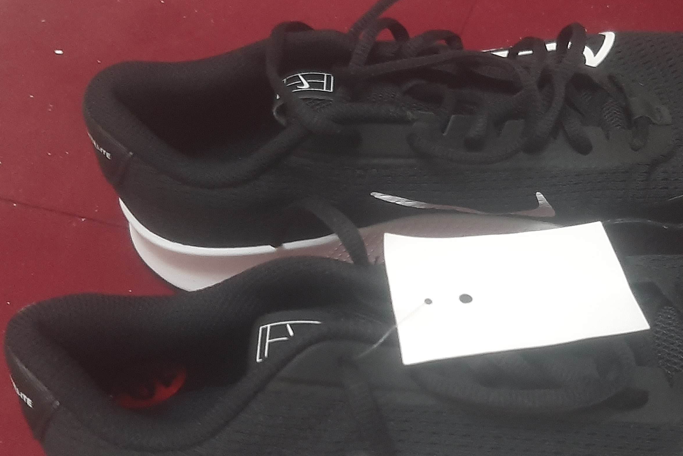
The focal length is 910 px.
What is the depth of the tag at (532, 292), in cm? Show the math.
Endpoints: (392, 304), (624, 272)
Actual span ≈ 6.7 cm
Span in pixels = √((624 − 392)² + (304 − 272)²) = 234 px
Distance from the camera = focal length × actual span / span in pixels = 910 × 6.7 / 234 = 26.1 cm
